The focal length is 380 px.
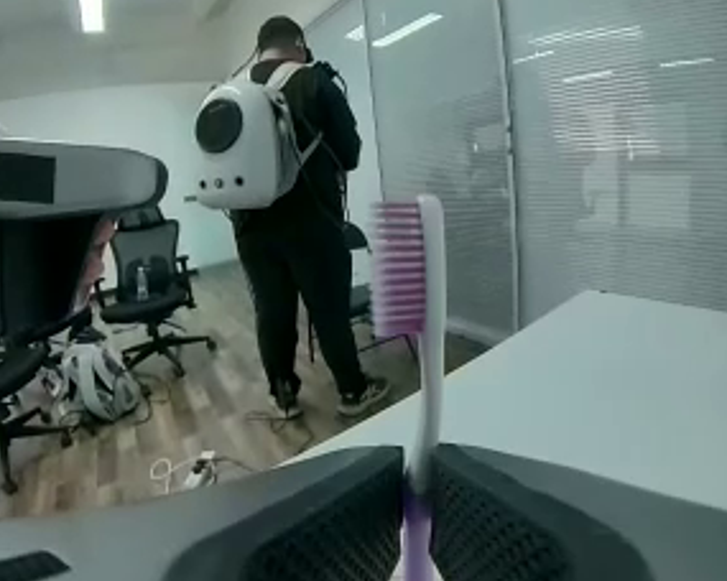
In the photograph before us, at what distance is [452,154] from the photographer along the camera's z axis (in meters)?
2.00

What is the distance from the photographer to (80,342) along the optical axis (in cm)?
182.1

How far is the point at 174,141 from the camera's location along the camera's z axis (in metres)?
4.59

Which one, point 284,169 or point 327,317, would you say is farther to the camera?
point 327,317

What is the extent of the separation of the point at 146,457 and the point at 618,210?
7.304 feet

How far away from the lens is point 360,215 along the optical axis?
2.93 m

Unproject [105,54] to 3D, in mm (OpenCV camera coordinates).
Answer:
(-3296, -2821, 3916)

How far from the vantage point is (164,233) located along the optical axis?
8.826ft

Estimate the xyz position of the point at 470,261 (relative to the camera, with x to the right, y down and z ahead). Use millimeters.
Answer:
(607, -164, 2127)

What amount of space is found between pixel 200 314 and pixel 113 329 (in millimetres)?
741

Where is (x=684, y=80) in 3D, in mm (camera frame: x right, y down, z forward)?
(1112, -733, 953)

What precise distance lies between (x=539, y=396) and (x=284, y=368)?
1438mm

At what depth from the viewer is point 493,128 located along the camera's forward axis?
1721 millimetres

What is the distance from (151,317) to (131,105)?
3519 millimetres

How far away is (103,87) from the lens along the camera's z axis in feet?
13.18

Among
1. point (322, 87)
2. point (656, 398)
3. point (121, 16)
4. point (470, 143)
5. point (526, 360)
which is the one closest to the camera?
point (656, 398)

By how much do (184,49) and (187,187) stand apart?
6.017ft

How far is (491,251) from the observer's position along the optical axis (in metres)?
1.98

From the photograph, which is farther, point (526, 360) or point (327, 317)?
point (327, 317)

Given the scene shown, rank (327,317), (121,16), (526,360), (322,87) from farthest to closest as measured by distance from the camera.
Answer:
(121,16) → (327,317) → (322,87) → (526,360)

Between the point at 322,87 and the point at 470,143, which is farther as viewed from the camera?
the point at 470,143

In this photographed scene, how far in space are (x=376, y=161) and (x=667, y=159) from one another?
6.043 feet

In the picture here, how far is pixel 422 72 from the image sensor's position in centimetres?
199.6
